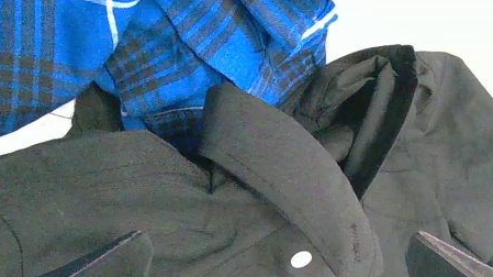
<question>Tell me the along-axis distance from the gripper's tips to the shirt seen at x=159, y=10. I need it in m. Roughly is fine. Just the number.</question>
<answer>0.16</answer>
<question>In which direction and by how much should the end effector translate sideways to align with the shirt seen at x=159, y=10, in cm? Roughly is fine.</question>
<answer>left by 7</answer>
